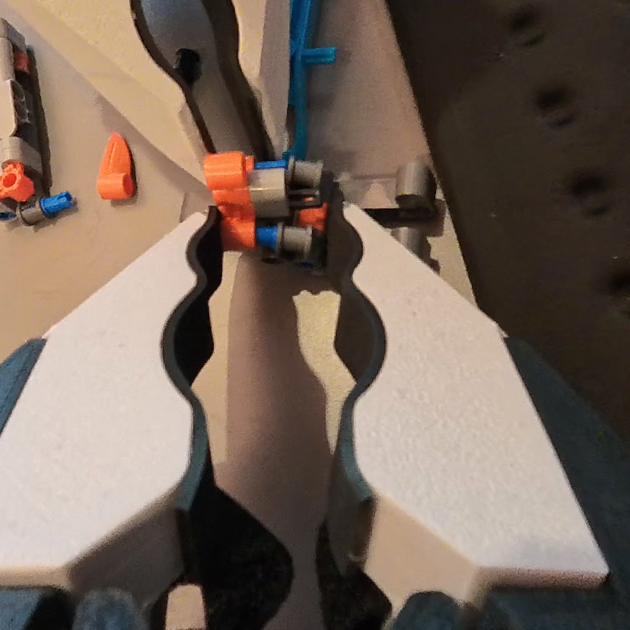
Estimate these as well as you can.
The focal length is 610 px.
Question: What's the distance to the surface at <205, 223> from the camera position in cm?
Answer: 12 centimeters.

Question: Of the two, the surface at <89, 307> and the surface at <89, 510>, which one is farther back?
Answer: The surface at <89, 307>.

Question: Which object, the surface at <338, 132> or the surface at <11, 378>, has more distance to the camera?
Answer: The surface at <338, 132>.

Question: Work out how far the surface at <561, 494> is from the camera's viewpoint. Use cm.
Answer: 7 centimeters.

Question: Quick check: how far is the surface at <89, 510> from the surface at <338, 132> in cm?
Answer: 13 centimeters.

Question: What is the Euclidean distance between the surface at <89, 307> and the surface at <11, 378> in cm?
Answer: 2 centimeters.

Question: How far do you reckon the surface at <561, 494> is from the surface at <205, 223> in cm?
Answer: 8 centimeters.

